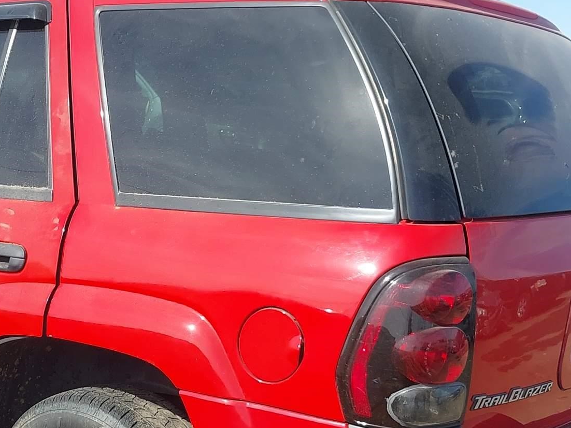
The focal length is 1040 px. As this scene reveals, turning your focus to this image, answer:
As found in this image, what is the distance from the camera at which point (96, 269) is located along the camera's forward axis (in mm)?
2832

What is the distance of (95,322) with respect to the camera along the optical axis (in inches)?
109

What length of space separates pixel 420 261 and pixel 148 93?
961 millimetres

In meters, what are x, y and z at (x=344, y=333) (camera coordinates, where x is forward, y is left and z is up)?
(2.46, -0.14, -0.28)

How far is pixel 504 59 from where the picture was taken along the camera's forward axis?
306 centimetres

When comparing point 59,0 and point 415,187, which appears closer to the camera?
point 415,187

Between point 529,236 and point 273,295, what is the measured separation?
684 mm

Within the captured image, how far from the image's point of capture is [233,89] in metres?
2.84

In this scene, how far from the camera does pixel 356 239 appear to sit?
99.6 inches

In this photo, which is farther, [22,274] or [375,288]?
[22,274]

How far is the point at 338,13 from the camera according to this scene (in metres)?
2.77

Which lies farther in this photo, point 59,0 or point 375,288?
point 59,0

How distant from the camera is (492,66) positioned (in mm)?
2980

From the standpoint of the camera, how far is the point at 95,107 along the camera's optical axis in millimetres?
3045

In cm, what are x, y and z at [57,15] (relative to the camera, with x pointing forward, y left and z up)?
(321, 70, 61)

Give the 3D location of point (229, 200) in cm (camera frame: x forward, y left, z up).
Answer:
(274, 15, 3)

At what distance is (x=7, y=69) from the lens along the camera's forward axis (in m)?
3.28

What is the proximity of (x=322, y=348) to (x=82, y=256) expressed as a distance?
30.8 inches

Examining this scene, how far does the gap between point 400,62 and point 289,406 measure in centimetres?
90

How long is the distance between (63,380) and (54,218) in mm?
593

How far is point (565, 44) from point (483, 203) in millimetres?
1064
